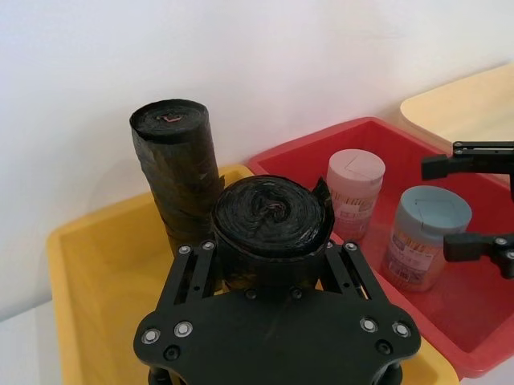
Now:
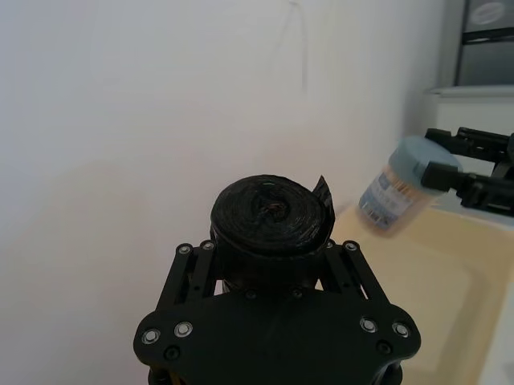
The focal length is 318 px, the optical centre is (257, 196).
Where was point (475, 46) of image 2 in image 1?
out of view
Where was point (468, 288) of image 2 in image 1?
out of view
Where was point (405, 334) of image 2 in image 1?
on the gripper
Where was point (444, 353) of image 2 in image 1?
out of view
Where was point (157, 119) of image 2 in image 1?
out of view
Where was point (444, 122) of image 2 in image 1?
out of view
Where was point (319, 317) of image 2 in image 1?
on the gripper
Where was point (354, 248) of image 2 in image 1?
on the gripper
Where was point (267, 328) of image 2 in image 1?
on the gripper
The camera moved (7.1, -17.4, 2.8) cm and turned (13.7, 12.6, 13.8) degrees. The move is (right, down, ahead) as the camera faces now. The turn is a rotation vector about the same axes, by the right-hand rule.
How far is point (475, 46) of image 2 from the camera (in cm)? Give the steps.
In image 1: out of view, so can't triangulate
Depth ≈ 91.8 cm
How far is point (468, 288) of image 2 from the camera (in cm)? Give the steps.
In image 1: out of view, so can't triangulate
Depth ≈ 47.4 cm
